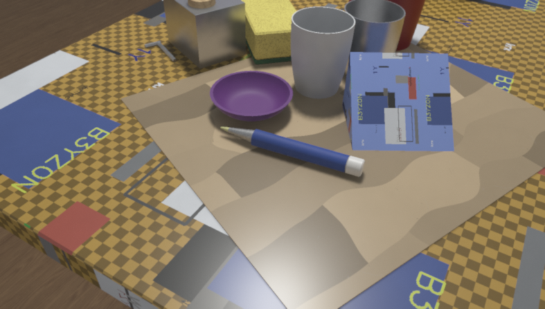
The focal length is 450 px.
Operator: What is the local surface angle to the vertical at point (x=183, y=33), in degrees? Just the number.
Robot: 0
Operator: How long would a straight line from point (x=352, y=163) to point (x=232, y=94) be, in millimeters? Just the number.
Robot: 156
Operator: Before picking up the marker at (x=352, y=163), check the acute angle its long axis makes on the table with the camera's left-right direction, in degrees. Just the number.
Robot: 23
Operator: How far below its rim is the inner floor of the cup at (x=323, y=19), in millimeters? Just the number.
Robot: 73
